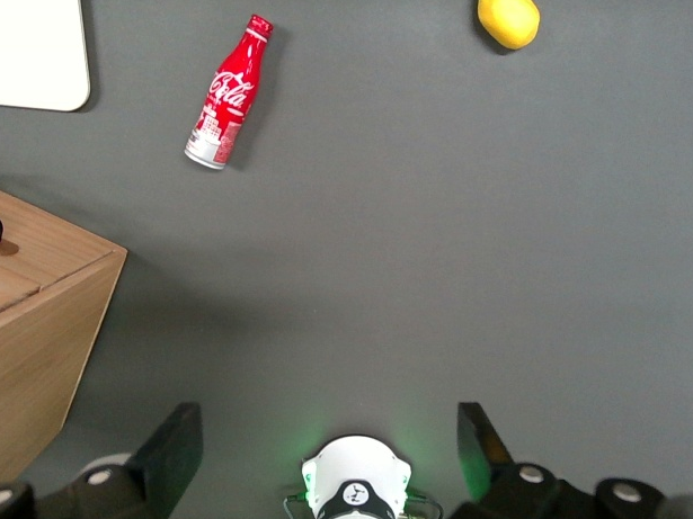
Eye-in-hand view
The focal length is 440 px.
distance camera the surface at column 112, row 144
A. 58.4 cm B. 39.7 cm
A.
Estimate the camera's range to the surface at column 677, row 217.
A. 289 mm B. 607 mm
B.
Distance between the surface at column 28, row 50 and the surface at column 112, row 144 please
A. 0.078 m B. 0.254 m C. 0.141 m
C.
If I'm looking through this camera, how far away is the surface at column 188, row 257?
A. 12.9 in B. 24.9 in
B.
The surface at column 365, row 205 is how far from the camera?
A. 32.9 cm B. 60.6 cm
B.
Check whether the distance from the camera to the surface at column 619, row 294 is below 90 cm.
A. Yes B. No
A.
